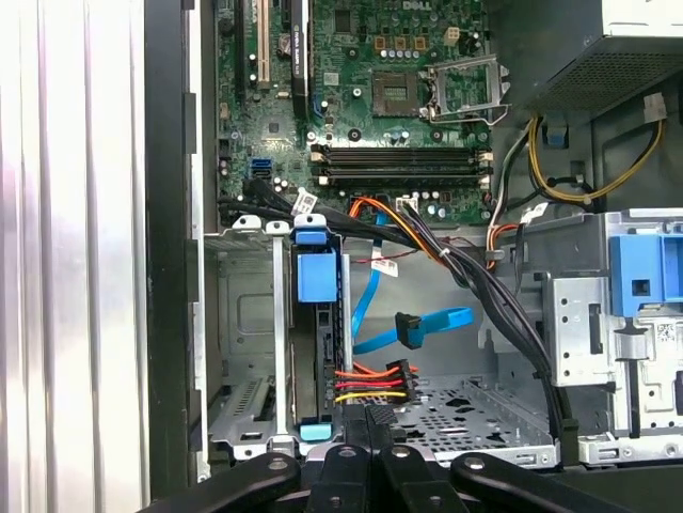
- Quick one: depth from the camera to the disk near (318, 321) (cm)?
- 23.6 cm.
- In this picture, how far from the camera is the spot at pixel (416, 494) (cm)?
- 9.1 cm.
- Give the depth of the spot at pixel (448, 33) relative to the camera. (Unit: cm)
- 37.5 cm.
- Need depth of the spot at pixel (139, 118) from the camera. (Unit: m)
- 0.384 m.
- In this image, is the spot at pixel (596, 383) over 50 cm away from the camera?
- No.
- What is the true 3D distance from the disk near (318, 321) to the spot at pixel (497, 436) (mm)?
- 144 mm.
